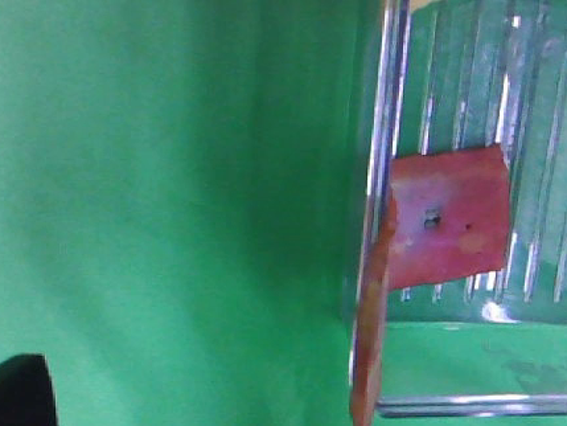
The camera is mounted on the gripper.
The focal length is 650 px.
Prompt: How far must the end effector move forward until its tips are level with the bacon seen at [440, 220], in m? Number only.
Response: 0.097

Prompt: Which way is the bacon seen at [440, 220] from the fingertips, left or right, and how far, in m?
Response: right 0.041

